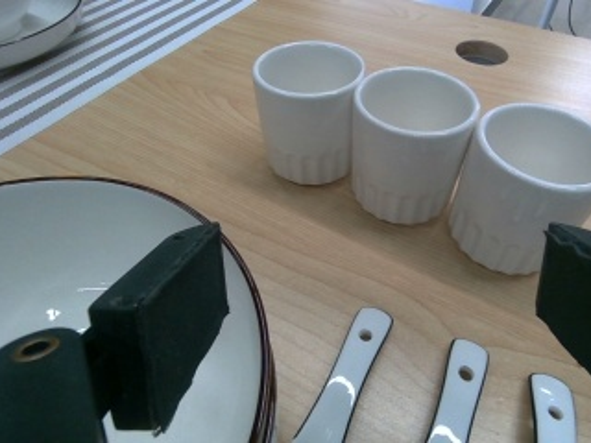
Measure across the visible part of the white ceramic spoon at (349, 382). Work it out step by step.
Actual span ≈ 1.4 cm
Edge pixels: (331, 373), (361, 388)
Apparent span = √((361 - 331)² + (388 - 373)²) = 34 px
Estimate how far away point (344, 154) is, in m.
0.238
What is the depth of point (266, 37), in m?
0.388
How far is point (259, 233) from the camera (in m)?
0.230
